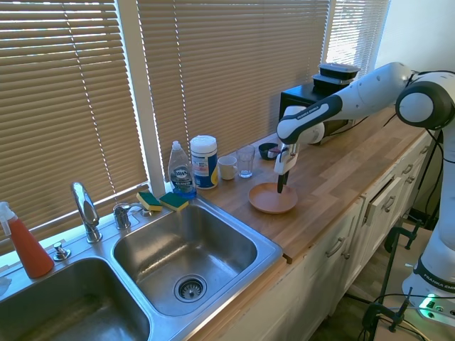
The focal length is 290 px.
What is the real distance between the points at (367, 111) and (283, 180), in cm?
42.4
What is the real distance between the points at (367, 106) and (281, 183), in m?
0.45
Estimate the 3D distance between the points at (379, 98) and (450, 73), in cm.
15.8
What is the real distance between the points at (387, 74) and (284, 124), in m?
0.33
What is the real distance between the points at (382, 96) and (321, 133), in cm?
27.2
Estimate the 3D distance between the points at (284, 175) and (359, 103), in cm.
41.1
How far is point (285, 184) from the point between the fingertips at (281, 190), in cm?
3.5
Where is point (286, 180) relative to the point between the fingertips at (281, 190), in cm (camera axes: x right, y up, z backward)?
2.2, 4.4, -0.6
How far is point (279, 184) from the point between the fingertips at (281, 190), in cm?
5.4
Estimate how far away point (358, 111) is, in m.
0.82
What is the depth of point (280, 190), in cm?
115.7
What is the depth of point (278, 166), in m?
1.07
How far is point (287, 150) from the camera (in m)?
1.10
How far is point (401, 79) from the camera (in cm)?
71.5
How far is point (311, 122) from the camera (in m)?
0.89
